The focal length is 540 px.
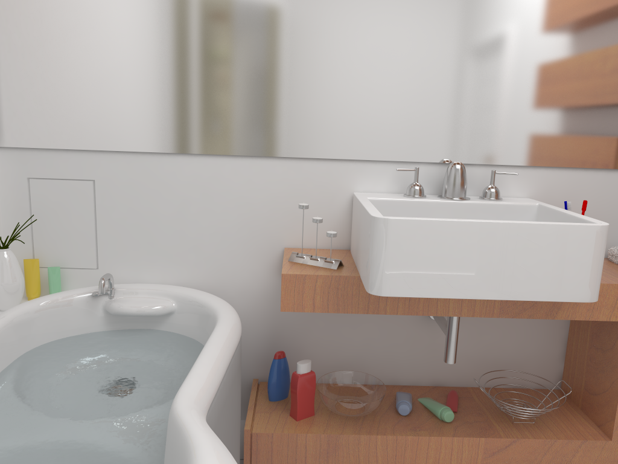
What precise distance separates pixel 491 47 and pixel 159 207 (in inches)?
51.4

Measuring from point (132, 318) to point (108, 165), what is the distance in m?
0.55

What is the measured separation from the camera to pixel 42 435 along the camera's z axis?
4.09 feet

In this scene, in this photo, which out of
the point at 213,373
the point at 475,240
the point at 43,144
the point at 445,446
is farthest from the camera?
the point at 43,144

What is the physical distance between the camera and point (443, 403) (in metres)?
1.98

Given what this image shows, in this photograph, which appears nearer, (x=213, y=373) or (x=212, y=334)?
(x=213, y=373)

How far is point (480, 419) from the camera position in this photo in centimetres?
188

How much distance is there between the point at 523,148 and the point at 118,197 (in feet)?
4.84

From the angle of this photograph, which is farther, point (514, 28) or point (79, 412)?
point (514, 28)

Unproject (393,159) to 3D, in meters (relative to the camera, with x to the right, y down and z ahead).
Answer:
(0.31, -0.26, 1.93)

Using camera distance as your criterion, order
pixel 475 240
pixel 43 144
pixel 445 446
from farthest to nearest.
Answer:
pixel 43 144 > pixel 445 446 > pixel 475 240

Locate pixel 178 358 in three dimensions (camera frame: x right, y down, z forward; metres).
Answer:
(-0.41, 0.39, 1.66)

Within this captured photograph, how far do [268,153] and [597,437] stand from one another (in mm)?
1476

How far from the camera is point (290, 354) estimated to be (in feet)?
6.81

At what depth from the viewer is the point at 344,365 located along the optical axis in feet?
6.86

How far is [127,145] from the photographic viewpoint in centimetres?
190

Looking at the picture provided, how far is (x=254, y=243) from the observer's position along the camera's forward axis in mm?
1987

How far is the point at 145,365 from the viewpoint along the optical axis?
161 cm

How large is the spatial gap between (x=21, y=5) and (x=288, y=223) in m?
1.17

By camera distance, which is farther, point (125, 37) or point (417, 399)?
point (417, 399)

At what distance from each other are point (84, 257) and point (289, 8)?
45.6 inches

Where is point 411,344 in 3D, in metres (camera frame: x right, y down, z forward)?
(0.40, 0.43, 2.08)

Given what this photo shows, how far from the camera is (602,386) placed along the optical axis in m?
1.84
